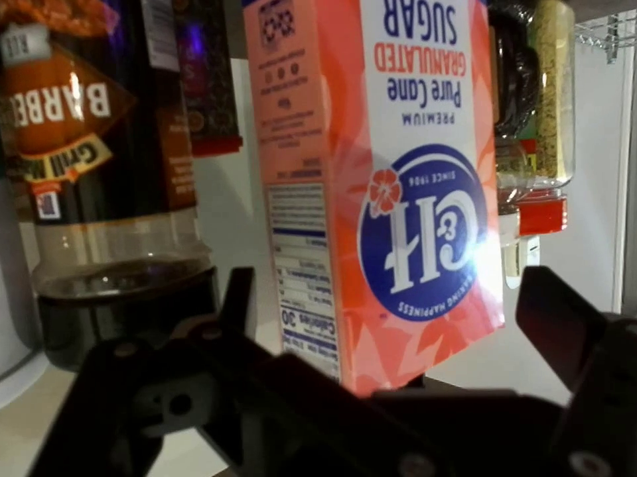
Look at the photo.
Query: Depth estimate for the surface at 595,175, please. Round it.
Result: 135 centimeters
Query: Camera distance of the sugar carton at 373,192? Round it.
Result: 16 centimeters
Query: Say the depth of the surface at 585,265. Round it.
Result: 135 centimeters
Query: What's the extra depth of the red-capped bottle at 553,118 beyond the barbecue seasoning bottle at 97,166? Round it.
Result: 17 centimeters
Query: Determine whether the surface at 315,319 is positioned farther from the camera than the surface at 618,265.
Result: no
